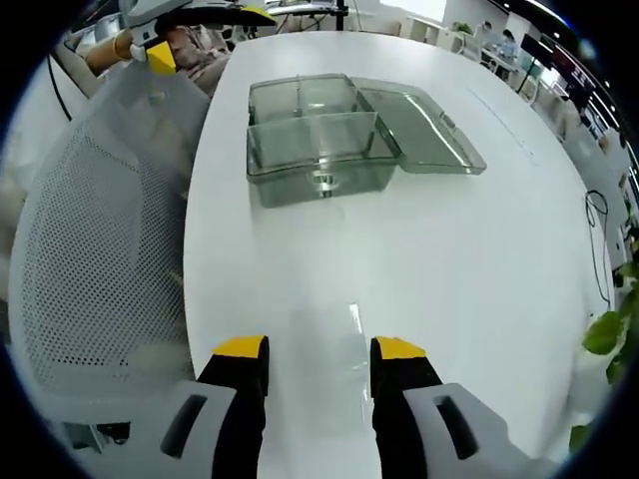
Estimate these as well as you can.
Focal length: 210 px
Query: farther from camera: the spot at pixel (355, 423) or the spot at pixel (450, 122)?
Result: spot at pixel (450, 122)
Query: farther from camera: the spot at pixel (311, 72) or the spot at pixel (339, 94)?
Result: spot at pixel (311, 72)
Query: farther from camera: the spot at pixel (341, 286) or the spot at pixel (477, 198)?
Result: spot at pixel (477, 198)
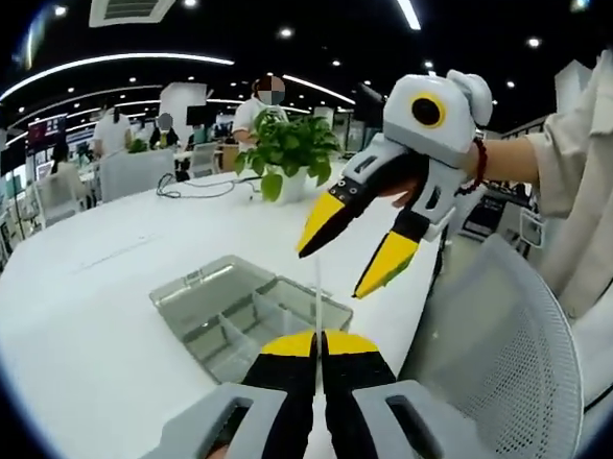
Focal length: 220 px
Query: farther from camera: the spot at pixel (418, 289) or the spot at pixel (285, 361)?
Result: spot at pixel (418, 289)
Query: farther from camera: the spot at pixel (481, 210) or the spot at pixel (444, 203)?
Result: spot at pixel (481, 210)
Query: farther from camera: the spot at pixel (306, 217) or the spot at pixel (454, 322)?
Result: spot at pixel (306, 217)
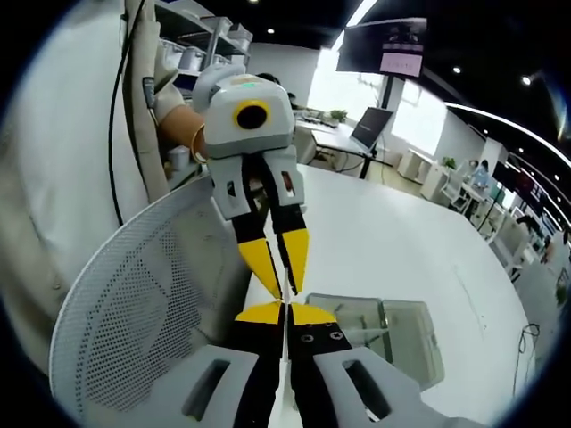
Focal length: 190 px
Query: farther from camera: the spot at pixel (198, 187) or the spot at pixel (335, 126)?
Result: spot at pixel (335, 126)
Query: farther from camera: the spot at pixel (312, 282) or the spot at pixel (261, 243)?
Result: spot at pixel (312, 282)
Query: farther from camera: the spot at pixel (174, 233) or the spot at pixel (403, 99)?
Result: spot at pixel (403, 99)
